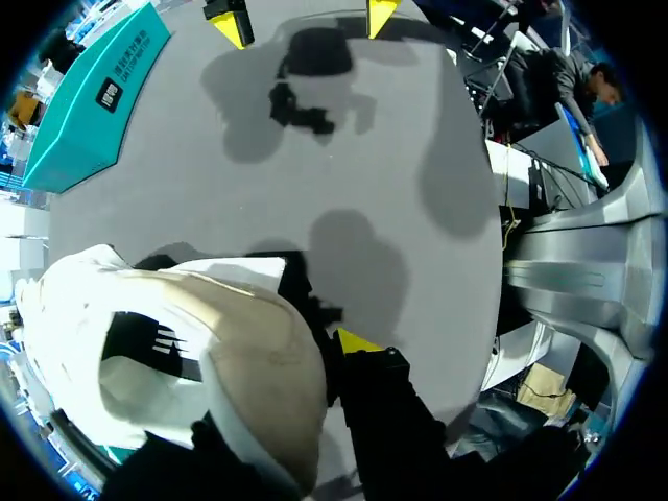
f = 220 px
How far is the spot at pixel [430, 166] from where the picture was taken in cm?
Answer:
Roughly 25.0 centimeters.
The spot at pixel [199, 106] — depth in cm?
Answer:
Roughly 23.0 centimeters.
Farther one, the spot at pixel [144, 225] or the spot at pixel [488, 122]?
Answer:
The spot at pixel [488, 122].
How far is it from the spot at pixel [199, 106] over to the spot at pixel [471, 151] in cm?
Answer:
Roughly 40.3 centimeters.
